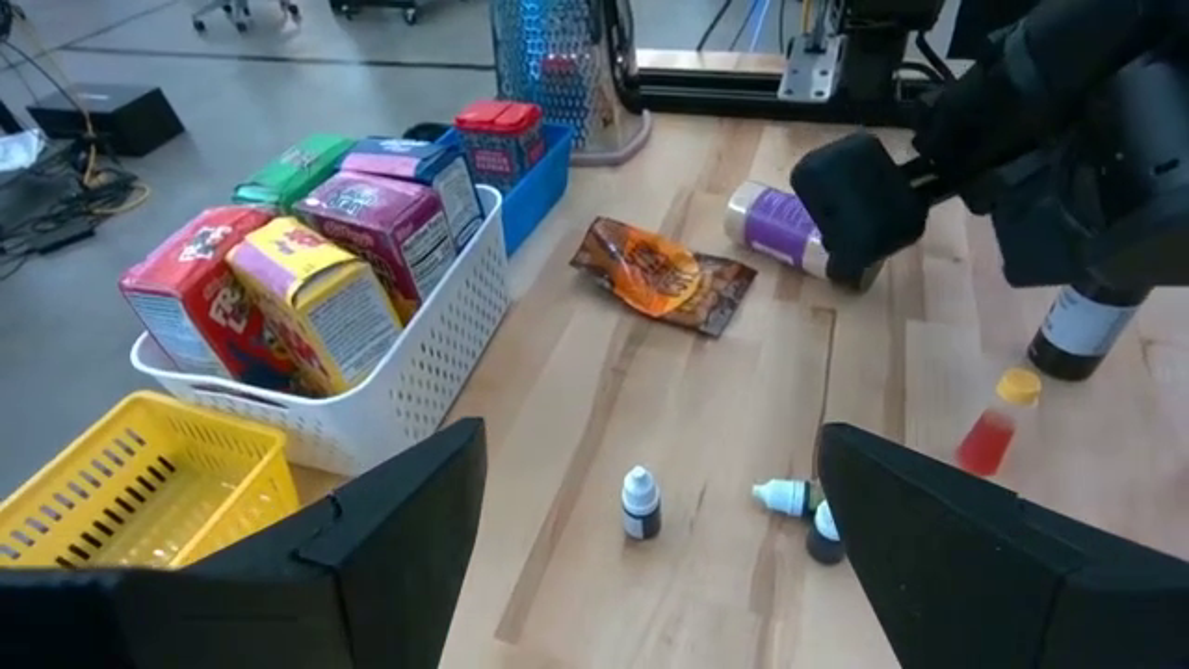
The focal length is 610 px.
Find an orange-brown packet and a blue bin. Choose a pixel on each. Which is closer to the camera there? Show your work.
Orange-brown packet: at (679, 285), depth ≈ 43.3 cm
Blue bin: at (534, 196), depth ≈ 49.0 cm
Compare the depths: 43.3 < 49.0
Closer to the camera: orange-brown packet
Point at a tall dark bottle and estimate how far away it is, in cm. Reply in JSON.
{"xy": [1091, 309], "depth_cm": 31.4}
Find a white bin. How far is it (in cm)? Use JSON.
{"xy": [353, 428], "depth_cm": 29.8}
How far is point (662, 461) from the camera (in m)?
0.338
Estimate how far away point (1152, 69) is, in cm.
19.0
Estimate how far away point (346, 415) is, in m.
0.287
